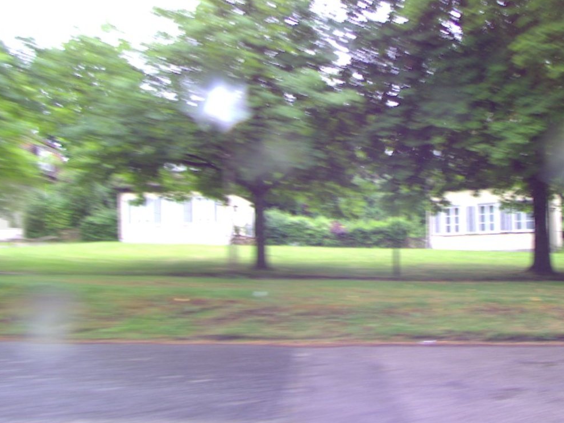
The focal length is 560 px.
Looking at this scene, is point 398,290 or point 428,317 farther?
point 398,290

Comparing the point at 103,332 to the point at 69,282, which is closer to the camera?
the point at 103,332

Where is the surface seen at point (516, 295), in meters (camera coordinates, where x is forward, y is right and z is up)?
(10.74, 4.67, -1.61)

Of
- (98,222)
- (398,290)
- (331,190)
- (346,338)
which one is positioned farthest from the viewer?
(98,222)

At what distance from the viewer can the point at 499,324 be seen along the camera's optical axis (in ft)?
32.1

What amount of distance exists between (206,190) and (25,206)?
80.0 ft

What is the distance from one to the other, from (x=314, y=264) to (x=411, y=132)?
606 cm

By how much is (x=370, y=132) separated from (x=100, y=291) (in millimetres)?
9069

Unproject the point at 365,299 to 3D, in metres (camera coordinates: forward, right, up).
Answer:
(10.63, 1.60, -1.62)

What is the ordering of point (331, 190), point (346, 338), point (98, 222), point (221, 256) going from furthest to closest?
1. point (98, 222)
2. point (221, 256)
3. point (331, 190)
4. point (346, 338)

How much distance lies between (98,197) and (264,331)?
3627 centimetres

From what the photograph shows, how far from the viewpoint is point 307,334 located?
32.3 feet

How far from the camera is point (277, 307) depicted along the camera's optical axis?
10.5 meters

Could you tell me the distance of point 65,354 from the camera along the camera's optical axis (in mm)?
8171

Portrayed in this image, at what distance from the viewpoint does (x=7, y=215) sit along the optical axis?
40.3 metres

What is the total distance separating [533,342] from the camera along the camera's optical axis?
9.09 meters

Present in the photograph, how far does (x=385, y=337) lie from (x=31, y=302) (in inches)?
266

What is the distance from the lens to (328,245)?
103ft

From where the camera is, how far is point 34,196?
4097 cm

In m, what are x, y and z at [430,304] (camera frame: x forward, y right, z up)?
(10.51, 2.85, -1.71)

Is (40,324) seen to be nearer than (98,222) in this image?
Yes

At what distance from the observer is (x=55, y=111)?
1758 cm

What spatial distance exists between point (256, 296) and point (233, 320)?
74 centimetres
